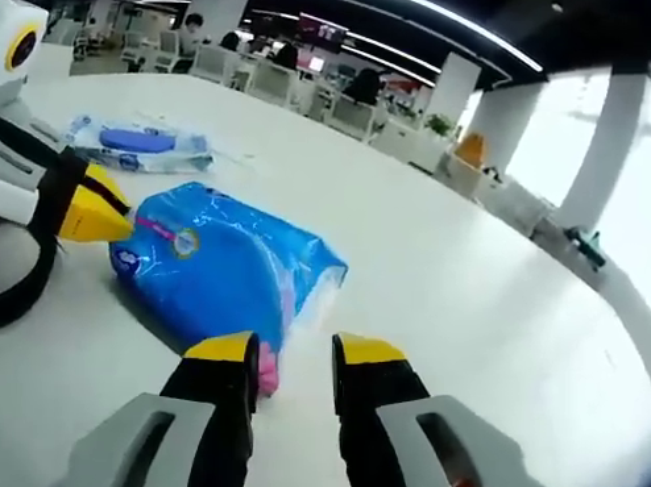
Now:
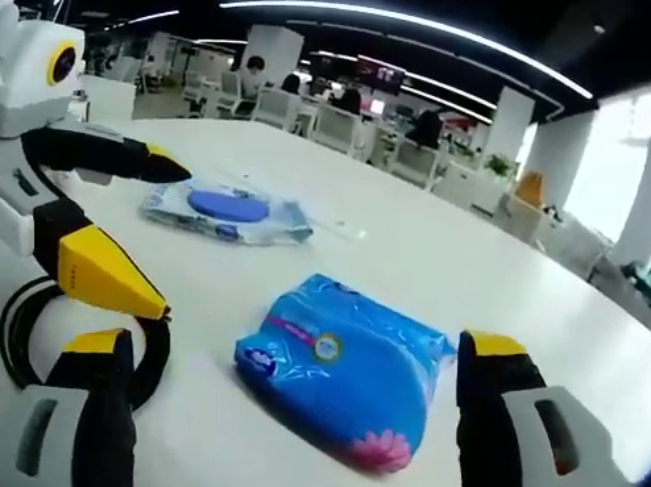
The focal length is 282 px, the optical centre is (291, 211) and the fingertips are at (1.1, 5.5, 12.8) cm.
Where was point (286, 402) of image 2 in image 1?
[146, 300]
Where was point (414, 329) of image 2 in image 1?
[275, 225]
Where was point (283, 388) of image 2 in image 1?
[144, 286]
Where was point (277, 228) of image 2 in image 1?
[178, 158]
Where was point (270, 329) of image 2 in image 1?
[140, 231]
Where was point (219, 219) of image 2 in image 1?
[124, 150]
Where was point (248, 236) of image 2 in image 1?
[148, 164]
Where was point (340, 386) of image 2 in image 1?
[195, 282]
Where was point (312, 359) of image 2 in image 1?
[173, 256]
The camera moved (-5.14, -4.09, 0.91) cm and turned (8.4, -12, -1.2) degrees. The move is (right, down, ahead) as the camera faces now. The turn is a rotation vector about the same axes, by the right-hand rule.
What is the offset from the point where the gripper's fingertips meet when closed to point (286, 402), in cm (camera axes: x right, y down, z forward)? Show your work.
Same point in image 1: (146, 300)
Lens distortion: too large to triangulate
Depth ≈ 13.9 cm
Right of the camera ≈ -0.3 cm
Down from the camera ≈ 11.4 cm
From the fingertips = (right, down, depth) − fingertips = (-0.3, 11.4, 13.9) − (1.1, 5.5, 12.8) = (-1.4, 5.9, 1.1) cm
Is that point where the fingertips would close? no
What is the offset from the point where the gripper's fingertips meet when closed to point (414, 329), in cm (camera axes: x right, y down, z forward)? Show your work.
Same point in image 1: (275, 225)
Lens distortion: too large to triangulate
Depth ≈ 15.4 cm
Right of the camera ≈ 7.7 cm
Down from the camera ≈ 7.5 cm
From the fingertips = (right, down, depth) − fingertips = (7.7, 7.5, 15.4) − (1.1, 5.5, 12.8) = (6.6, 2.0, 2.6) cm
Is that point where the fingertips would close? no
